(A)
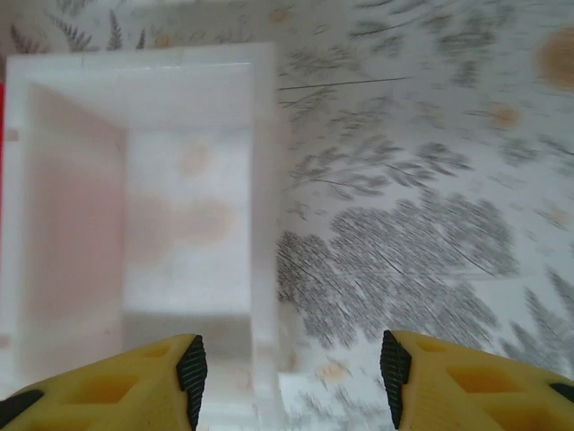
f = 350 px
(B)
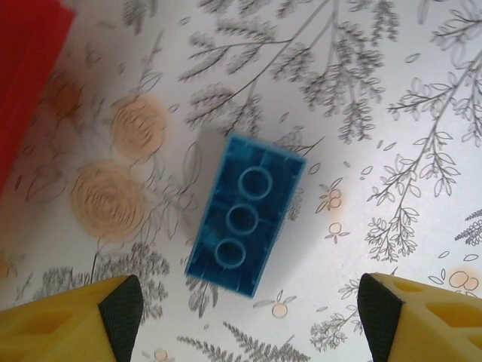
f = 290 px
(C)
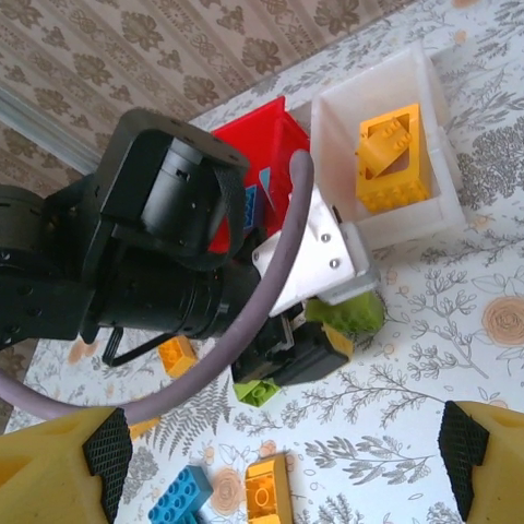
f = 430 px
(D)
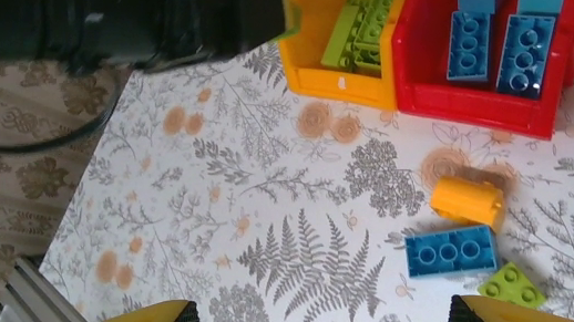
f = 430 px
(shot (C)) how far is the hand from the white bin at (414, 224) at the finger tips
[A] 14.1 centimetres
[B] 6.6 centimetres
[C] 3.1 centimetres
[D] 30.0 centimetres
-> D
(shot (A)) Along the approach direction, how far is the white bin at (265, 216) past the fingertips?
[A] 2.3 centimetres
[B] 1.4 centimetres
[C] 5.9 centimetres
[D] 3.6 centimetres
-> C
